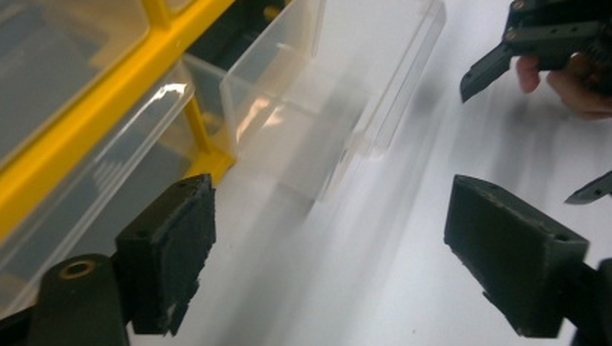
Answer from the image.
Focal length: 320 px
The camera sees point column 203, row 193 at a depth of 0.086 metres.
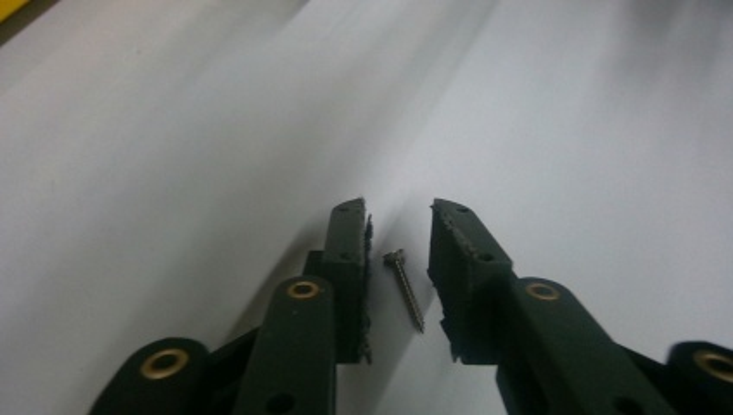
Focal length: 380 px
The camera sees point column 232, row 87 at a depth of 0.135 metres.
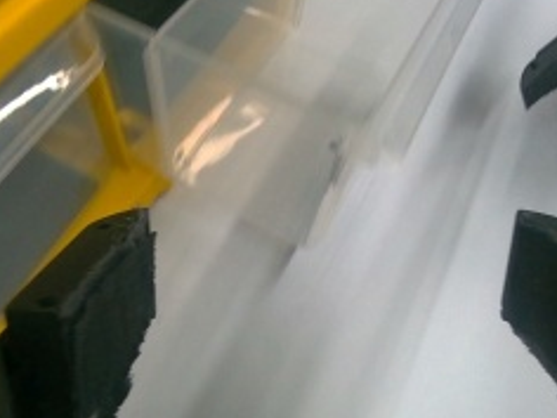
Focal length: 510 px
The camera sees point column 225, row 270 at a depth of 0.228 metres.
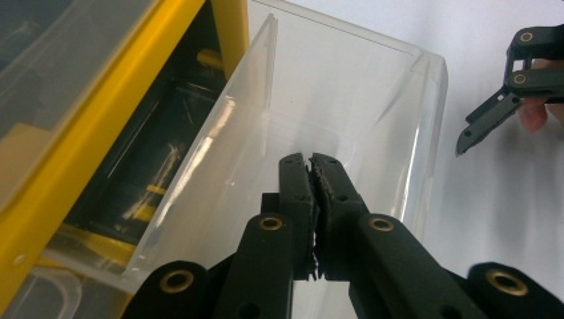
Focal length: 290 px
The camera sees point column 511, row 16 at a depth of 0.278 metres.
